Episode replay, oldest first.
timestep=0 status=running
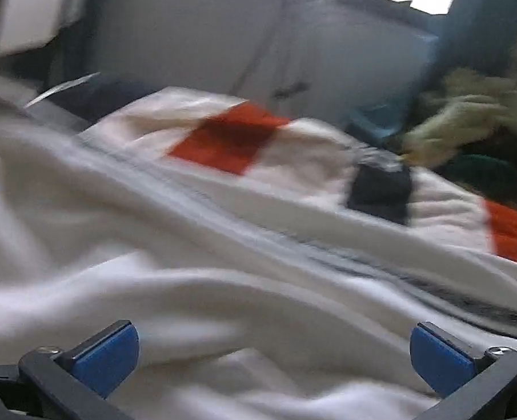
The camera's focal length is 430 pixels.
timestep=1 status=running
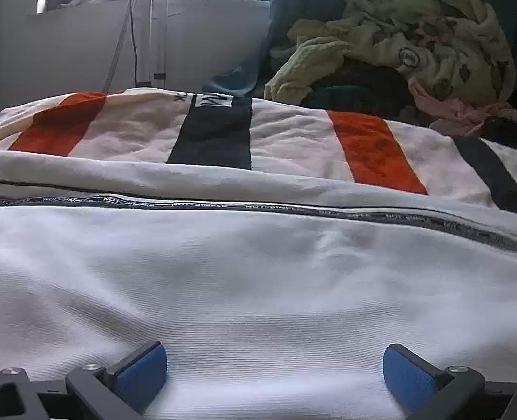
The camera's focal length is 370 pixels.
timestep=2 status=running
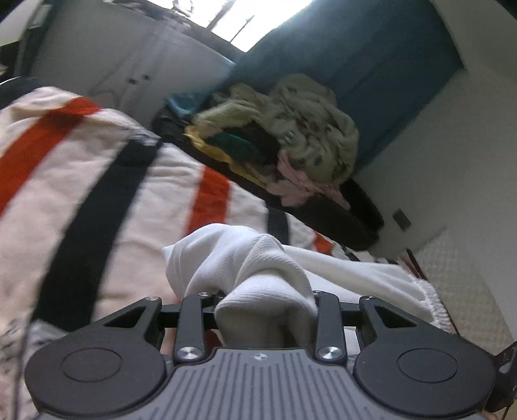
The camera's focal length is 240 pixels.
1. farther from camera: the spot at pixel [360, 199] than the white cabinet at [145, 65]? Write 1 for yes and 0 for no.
1
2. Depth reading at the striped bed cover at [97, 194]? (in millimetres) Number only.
347
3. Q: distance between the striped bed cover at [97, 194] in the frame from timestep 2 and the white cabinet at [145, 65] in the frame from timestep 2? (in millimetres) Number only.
1307
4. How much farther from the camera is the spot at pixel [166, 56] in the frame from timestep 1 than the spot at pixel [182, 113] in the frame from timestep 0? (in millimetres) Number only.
912
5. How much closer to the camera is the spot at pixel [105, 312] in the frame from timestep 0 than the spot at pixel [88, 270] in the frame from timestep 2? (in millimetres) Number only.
49
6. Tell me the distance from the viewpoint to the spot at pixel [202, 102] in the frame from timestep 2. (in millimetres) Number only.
1316
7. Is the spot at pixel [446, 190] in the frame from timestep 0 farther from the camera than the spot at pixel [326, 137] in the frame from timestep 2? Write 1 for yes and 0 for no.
0
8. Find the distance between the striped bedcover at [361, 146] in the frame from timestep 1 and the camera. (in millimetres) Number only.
474
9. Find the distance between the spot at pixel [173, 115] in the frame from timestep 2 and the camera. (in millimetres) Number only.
1184
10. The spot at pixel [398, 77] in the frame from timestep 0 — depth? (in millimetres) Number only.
1543
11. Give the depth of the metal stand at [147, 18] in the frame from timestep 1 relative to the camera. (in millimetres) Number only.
1185
